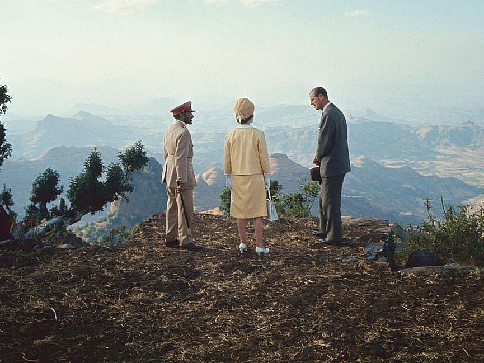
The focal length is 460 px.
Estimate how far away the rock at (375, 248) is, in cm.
684.0
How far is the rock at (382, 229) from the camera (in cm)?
853.9
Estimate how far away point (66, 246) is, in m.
7.594
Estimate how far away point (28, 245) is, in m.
7.188
